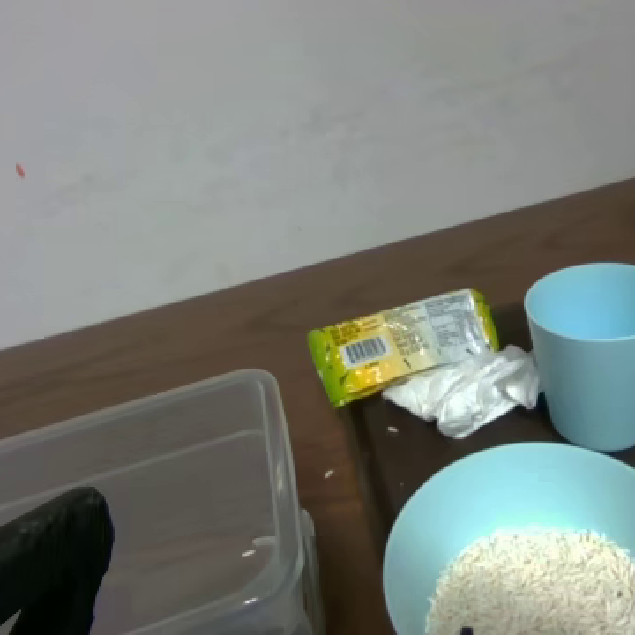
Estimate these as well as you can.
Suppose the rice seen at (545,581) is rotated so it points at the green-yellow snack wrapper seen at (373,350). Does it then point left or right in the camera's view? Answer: left
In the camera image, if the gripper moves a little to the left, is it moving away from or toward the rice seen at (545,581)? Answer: away from
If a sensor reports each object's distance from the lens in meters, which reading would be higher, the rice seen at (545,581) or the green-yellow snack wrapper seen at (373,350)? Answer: the green-yellow snack wrapper
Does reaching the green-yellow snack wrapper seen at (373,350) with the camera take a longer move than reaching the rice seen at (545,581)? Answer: yes
